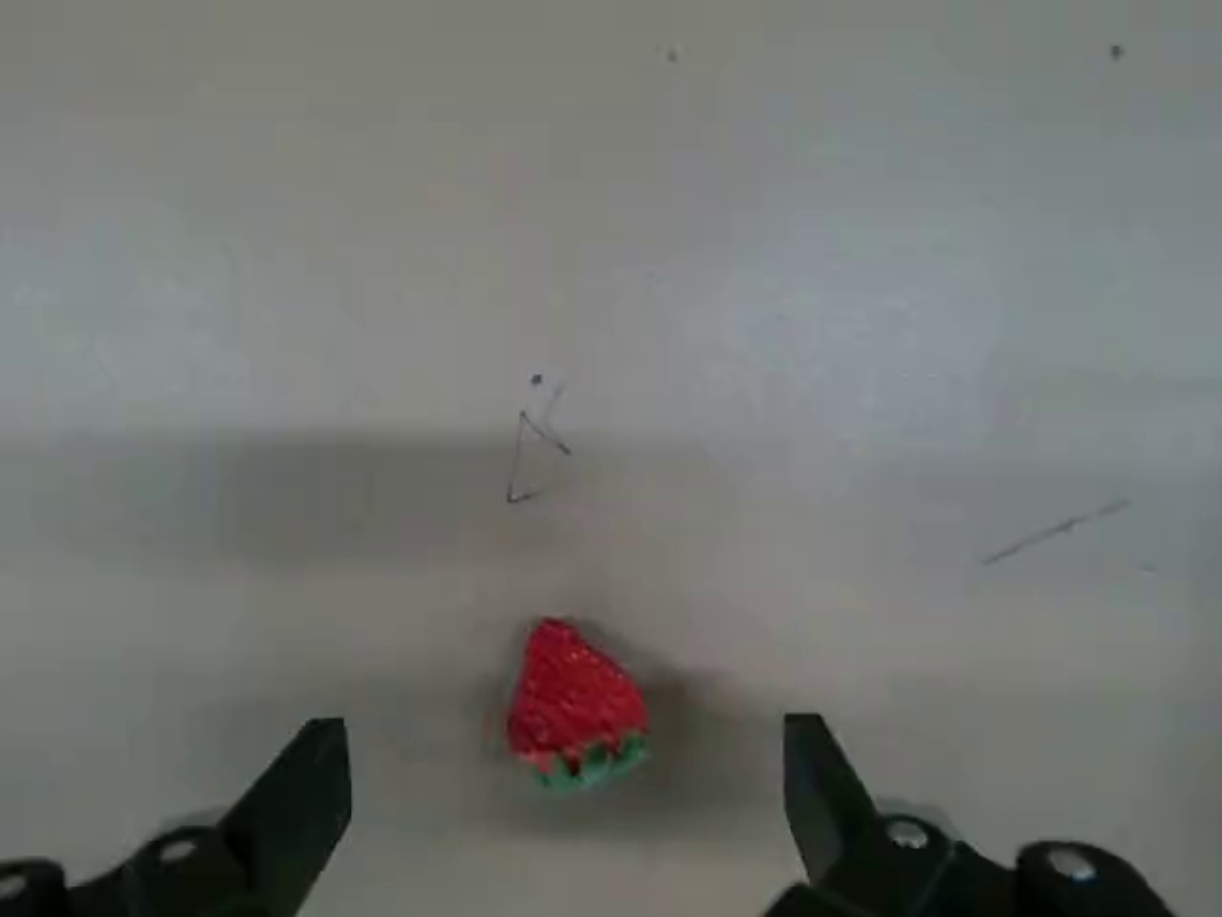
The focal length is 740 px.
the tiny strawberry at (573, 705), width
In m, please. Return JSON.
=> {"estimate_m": 0.033}
